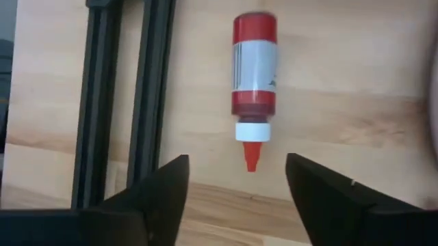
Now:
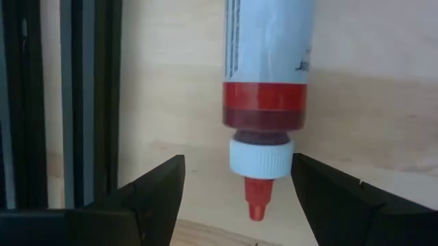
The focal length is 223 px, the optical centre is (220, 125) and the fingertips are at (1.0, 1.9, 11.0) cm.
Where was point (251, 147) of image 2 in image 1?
[247, 124]
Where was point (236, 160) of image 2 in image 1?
[239, 133]
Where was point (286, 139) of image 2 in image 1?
[266, 120]
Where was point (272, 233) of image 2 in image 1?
[262, 188]
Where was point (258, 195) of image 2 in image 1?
[252, 153]
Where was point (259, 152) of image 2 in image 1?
[252, 126]
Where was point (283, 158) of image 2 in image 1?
[265, 129]
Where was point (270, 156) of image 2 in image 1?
[258, 128]
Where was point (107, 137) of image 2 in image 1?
[157, 130]
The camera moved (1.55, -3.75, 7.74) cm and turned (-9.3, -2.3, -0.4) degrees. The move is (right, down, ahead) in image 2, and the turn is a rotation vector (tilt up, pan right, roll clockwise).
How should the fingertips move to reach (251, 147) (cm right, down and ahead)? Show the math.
In image 1: (247, 124)
Lens distortion: small
With the camera's turn undone = (247, 124) rotated by (9.3, 2.3, 0.4) degrees = (257, 88)
Parallax in y = 88 − 147 = -59 px
Pixels from centre = 88 − 125 = -37 px
Depth = (focal length × move down − pixels from centre × move ahead) / parallax = (223 × (-3.75) − (-37) × 7.74) / (-59) = (-836.25 − (-286.38)) / (-59) = -549.87 / (-59) = 9.3 cm
Right of the camera = (x − centre x) × depth / focal length = (251 − 220) × 9.3 / 223 = 1.3 cm
Down from the camera = (y − centre y) × depth / focal length = (147 − 125) × 9.3 / 223 = 0.9 cm
From the fingertips = (right, down, depth) − fingertips = (1.3, 0.9, 9.3) − (1.0, 1.9, 11.0) = (0.3, -1.0, -1.7) cm
Between the fingers? maybe
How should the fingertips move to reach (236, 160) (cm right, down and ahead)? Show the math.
In image 1: (239, 133)
Lens distortion: small
With the camera's turn undone = (239, 133) rotated by (9.3, 2.3, 0.4) degrees = (248, 97)
Parallax in y = 97 − 160 = -63 px
Pixels from centre = 97 − 125 = -28 px
Depth = (focal length × move down − pixels from centre × move ahead) / parallax = (223 × (-3.75) − (-28) × 7.74) / (-63) = (-836.25 − (-216.72)) / (-63) = -619.53 / (-63) = 9.8 cm
Right of the camera = (x − centre x) × depth / focal length = (236 − 220) × 9.8 / 223 = 0.7 cm
Down from the camera = (y − centre y) × depth / focal length = (160 − 125) × 9.8 / 223 = 1.5 cm
From the fingertips = (right, down, depth) − fingertips = (0.7, 1.5, 9.8) − (1.0, 1.9, 11.0) = (-0.3, -0.4, -1.2) cm
Between the fingers? yes
